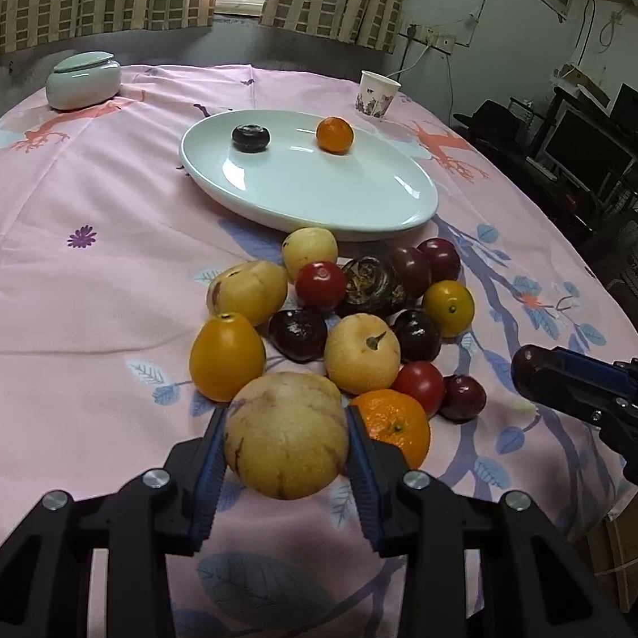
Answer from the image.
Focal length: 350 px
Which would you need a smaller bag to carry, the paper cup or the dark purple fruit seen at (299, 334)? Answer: the dark purple fruit
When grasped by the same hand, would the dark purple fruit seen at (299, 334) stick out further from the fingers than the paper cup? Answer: no
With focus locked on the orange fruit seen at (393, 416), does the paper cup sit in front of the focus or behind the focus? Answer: behind the focus
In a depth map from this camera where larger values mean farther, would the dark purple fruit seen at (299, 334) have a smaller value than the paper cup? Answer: yes
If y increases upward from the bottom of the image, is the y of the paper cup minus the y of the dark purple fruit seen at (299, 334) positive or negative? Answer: positive
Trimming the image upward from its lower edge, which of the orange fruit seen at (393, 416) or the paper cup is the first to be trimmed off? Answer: the orange fruit
